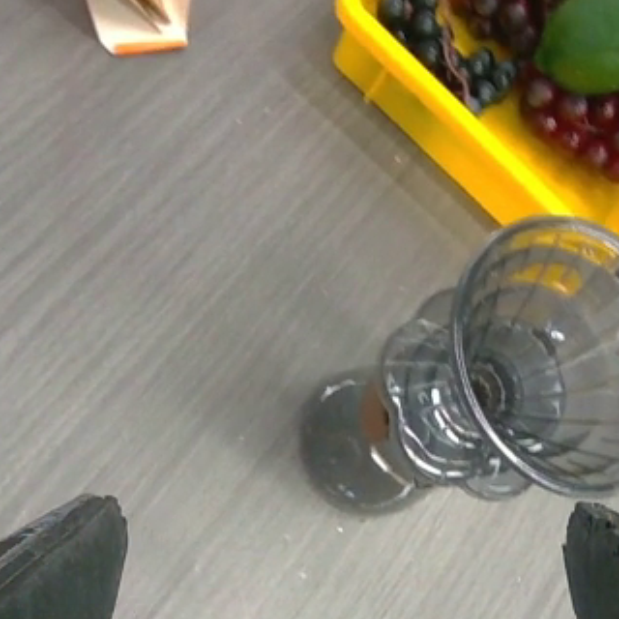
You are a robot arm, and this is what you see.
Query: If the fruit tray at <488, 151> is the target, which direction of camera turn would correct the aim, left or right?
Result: Right.
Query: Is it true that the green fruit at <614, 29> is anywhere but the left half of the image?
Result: Yes.
